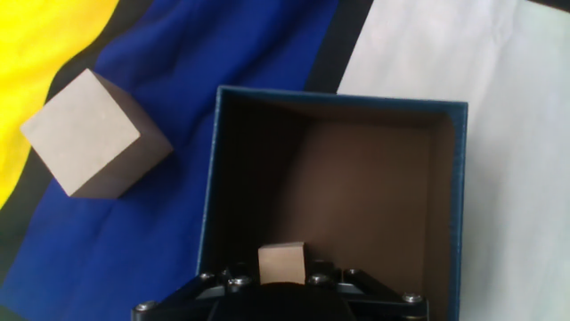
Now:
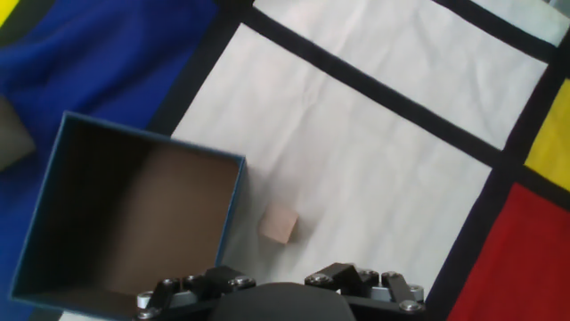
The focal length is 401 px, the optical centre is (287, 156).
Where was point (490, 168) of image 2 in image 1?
out of view
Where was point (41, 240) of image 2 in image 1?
[211, 257]
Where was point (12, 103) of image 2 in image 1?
[140, 99]
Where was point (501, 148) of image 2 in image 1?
out of view
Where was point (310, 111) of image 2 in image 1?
[507, 47]
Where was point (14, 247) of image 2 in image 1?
[166, 272]
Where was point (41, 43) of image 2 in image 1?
[163, 20]
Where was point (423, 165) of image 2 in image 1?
out of view
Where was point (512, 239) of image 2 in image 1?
out of view
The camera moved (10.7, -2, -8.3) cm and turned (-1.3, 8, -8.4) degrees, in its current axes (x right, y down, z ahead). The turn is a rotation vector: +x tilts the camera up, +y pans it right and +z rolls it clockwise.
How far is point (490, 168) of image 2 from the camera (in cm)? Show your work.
Match in image 1: out of view, so can't triangulate
Depth by eye ≈ 40.7 cm
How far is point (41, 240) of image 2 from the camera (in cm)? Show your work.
Match in image 1: (211, 257)
Lens distortion: small
With the camera's turn undone = (211, 257) rotated by (1.3, -8, 8.4) degrees = (138, 234)
Parallax in x = 138 - 41 = 97 px
Pixels from centre = 138 - 287 = -149 px
Depth = (focal length · move right - pixels from centre · move ahead) / parallax = (401 · 10.7 - (-149) · (-8.3)) / 97 = (4290.7 - 1236.7) / 97 = 3054 / 97 = 31.5 cm
